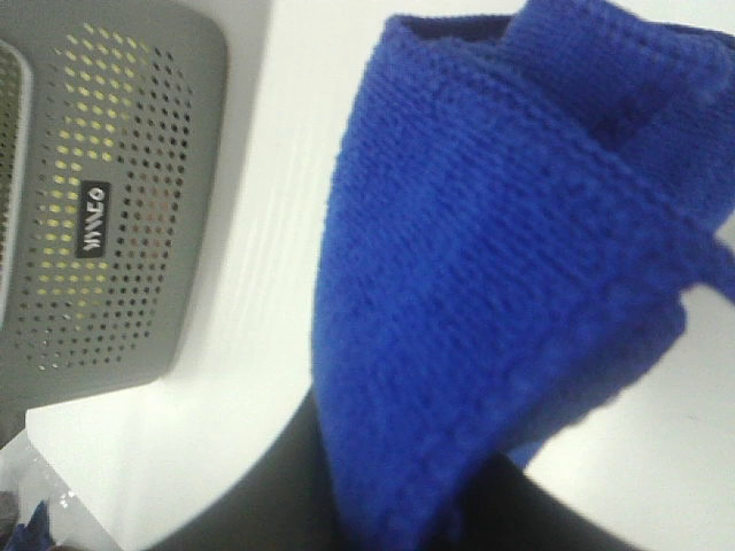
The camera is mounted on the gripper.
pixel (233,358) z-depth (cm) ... 50.3
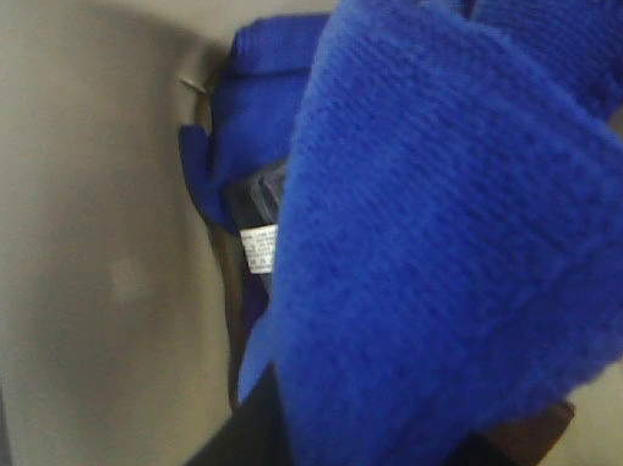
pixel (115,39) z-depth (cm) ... 32.0
